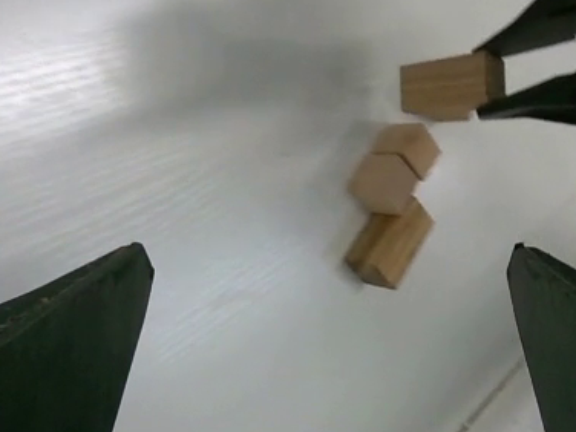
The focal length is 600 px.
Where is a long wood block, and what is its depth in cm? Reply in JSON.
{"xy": [383, 252], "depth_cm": 39.6}
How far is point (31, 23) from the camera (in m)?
0.269
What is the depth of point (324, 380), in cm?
39.9
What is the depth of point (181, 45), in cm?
32.0
